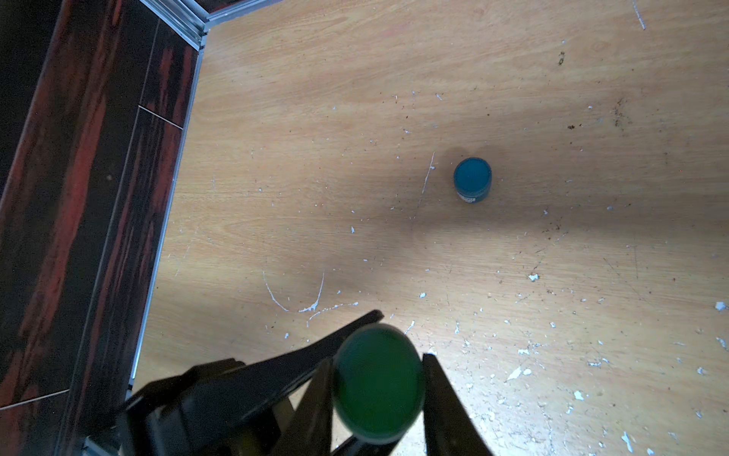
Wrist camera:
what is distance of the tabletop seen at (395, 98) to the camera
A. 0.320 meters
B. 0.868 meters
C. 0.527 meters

A. 0.320 meters

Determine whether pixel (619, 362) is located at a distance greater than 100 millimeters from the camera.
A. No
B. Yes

B. Yes

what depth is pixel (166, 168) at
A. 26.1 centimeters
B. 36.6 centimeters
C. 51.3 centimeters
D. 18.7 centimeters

C. 51.3 centimeters

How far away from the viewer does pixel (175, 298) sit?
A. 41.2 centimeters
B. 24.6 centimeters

A. 41.2 centimeters

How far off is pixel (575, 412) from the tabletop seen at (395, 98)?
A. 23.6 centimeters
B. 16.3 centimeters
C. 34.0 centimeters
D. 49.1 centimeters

C. 34.0 centimeters

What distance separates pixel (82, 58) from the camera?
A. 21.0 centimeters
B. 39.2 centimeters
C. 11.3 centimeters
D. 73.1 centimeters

B. 39.2 centimeters

